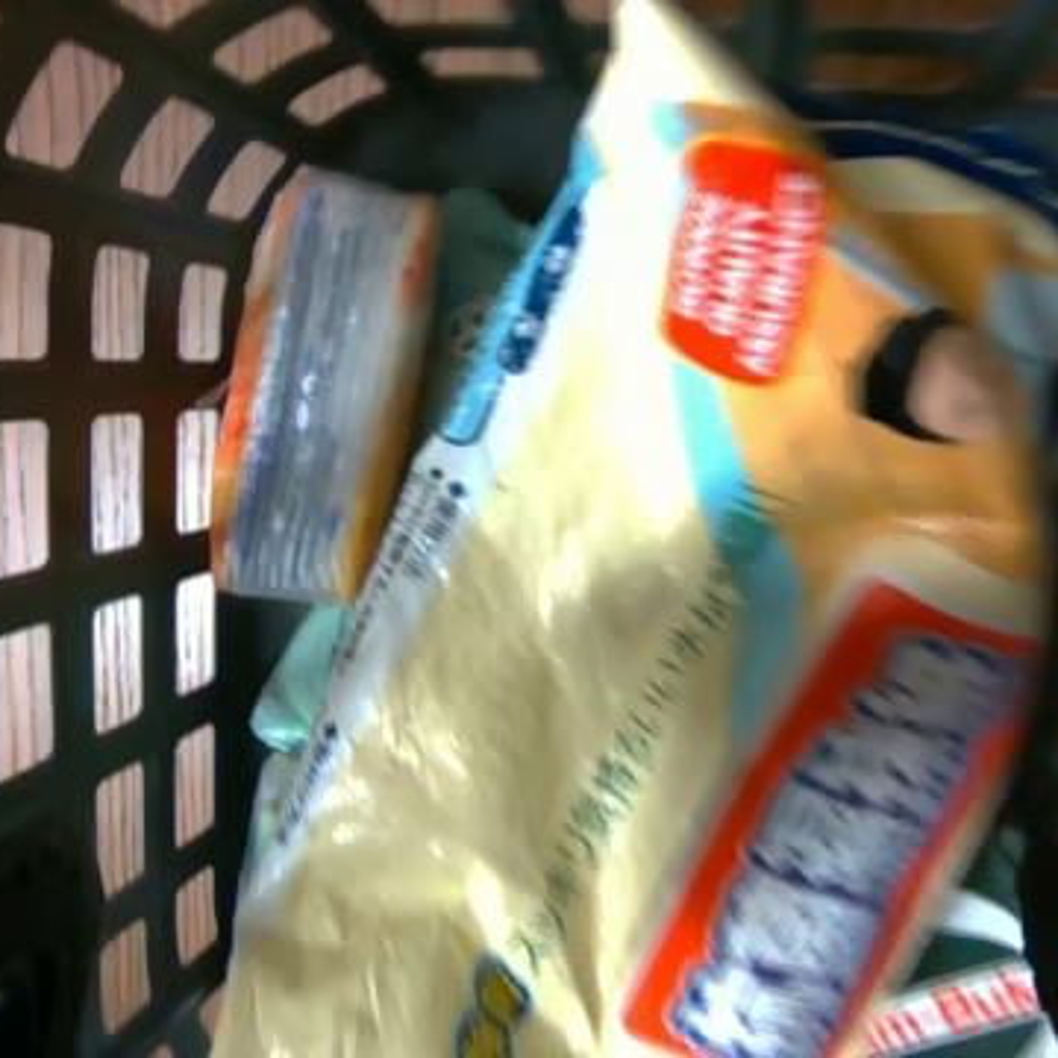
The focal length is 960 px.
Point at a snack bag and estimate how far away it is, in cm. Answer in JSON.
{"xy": [656, 759], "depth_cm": 15.4}
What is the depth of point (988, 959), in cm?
18.2
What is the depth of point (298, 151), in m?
0.190
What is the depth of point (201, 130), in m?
0.167
